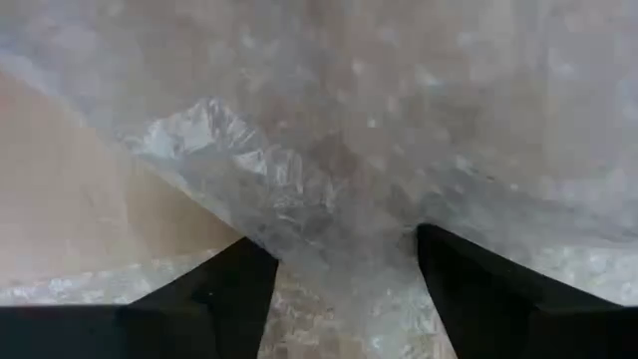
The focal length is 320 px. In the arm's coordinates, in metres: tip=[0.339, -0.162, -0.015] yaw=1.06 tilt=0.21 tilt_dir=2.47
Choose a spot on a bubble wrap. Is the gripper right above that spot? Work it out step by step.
Bubble wrap: pixel (334, 214)
Spot straight below the gripper: (351, 238)
Gap right in the picture ~ -0.007 m
Gap up in the picture ~ 0.012 m
Picture right, in the arm's axes = (cos(yaw), sin(yaw)) = (cos(1.06), sin(1.06)) = (0.489, 0.872)
Picture up, in the arm's axes = (-sin(yaw), cos(yaw)) = (-0.872, 0.489)
Move = gap right * picture right + gap up * picture up = -0.007 * (0.489, 0.872) + 0.012 * (-0.872, 0.489) = (-0.014, 0.000) m
Goal = tip + move = (0.339, -0.162) + (-0.014, 0.000) = (0.325, -0.162) m
Distance to move = sqrt((-0.014)**2 + 0.000**2) = 0.014 m
Lined up (within 0.02 m)? 0.014 < 0.02, so yes
